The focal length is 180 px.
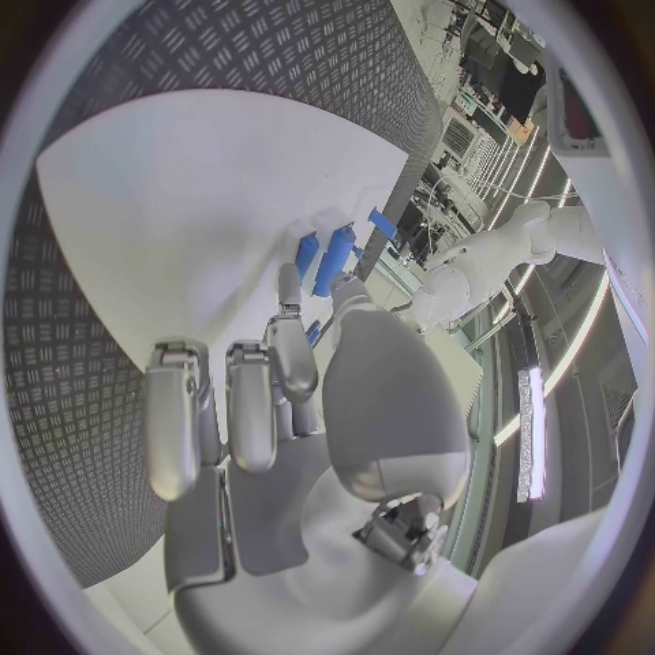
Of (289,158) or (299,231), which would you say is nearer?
(289,158)

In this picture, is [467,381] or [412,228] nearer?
[467,381]

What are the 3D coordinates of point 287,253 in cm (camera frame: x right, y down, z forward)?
(-2.5, -4.3, 13.1)

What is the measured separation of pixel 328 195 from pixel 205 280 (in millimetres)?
107

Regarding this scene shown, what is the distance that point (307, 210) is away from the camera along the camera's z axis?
127 mm

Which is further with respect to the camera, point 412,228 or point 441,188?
point 412,228

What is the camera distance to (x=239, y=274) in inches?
4.20

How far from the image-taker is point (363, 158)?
14.3 cm

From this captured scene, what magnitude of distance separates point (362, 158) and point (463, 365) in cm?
146.4

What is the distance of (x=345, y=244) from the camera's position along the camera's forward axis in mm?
154

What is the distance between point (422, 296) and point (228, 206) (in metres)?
0.34

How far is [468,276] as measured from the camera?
0.952ft

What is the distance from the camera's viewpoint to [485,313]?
2200 millimetres

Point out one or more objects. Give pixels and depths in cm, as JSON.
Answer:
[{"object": "board", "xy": [178, 232], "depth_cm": 5.8}]

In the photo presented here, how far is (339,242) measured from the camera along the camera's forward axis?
15.1cm

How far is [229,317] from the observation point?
0.399ft

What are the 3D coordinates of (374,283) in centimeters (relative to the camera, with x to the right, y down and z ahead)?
(37.8, -24.5, 126.2)

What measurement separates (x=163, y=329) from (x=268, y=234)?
0.248 ft
